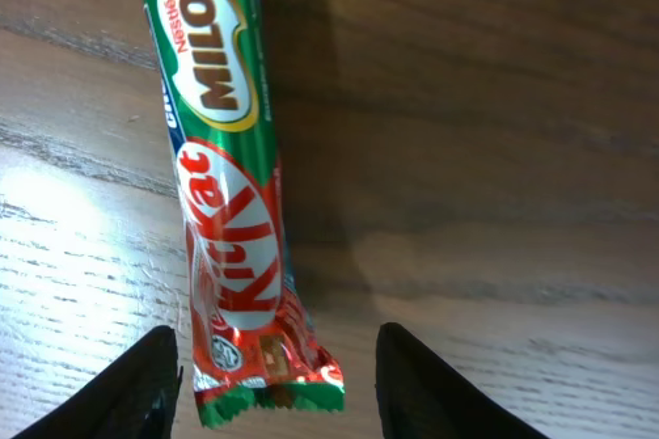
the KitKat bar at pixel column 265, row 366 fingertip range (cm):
0.3
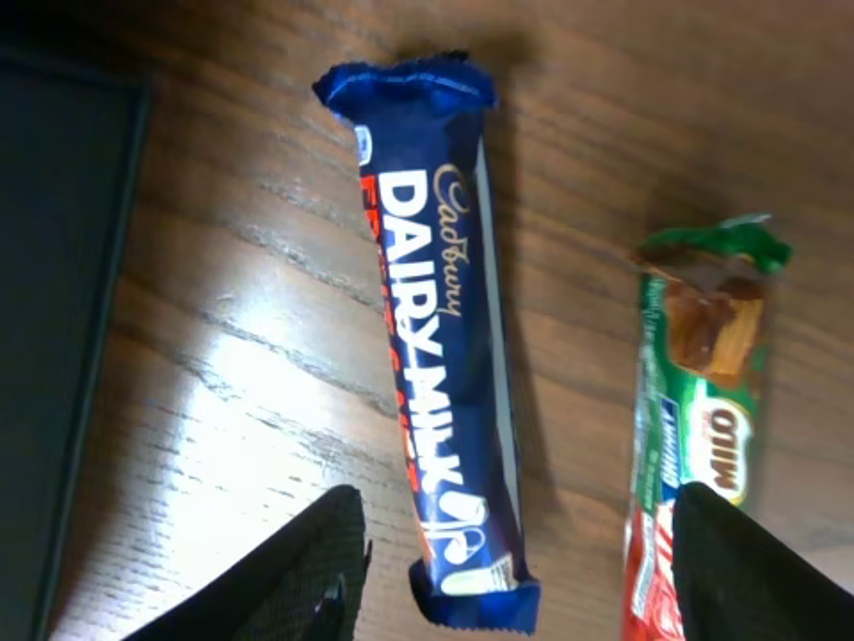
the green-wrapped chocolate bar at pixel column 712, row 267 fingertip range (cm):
7.6
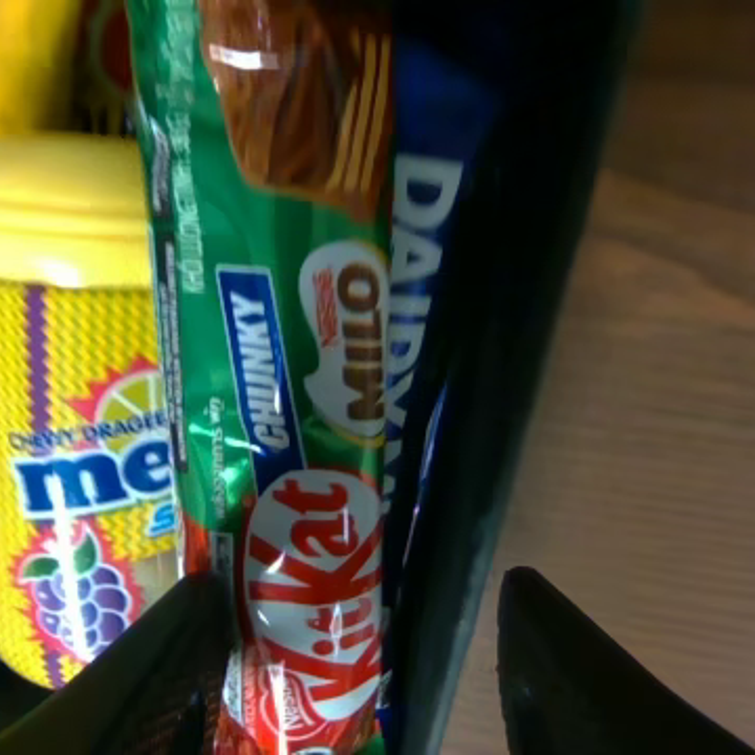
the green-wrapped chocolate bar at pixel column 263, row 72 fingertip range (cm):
7.2
